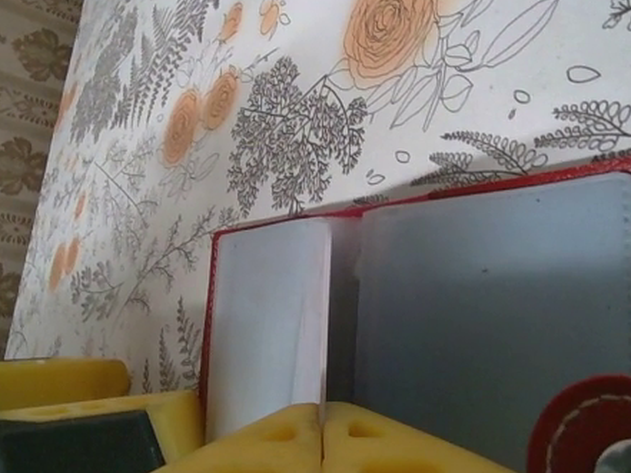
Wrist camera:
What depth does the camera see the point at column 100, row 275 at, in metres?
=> 0.332 metres
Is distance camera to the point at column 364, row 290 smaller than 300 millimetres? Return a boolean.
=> true
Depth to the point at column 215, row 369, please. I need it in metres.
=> 0.166 metres
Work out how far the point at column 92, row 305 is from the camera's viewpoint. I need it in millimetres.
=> 332 millimetres
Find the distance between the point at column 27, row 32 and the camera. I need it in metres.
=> 0.646 metres
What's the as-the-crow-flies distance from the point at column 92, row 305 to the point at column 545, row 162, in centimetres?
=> 29.0 centimetres
